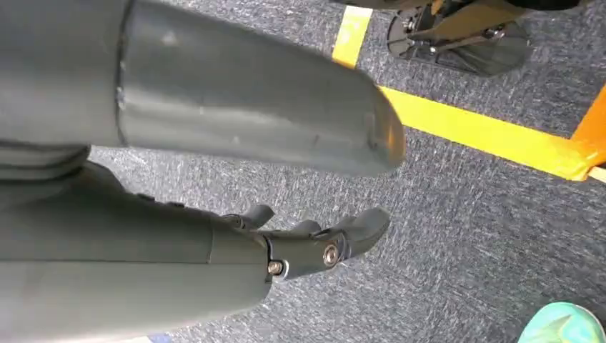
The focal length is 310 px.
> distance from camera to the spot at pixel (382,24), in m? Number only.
0.630
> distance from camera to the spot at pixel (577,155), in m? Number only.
0.496
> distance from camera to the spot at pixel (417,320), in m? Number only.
0.671
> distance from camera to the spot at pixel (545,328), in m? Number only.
0.507
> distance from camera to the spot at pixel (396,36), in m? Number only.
0.603
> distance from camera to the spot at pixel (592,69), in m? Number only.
0.476
